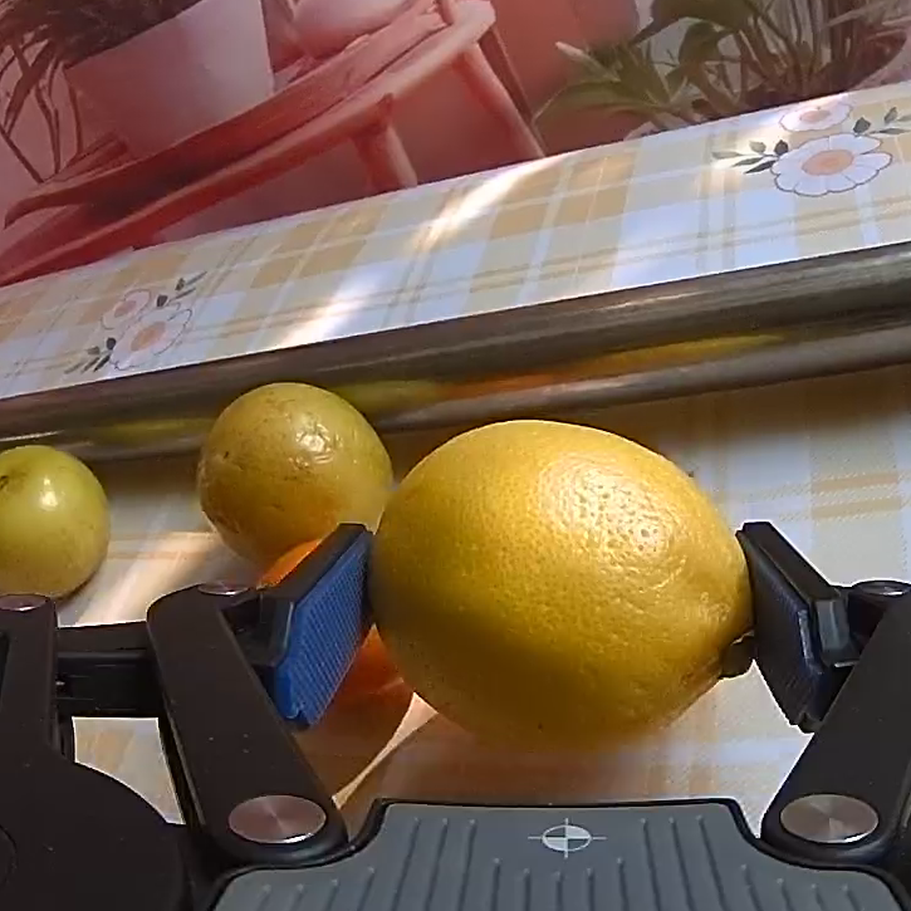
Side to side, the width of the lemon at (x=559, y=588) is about 5.3cm.
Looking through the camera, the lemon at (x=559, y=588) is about 11.8cm away.
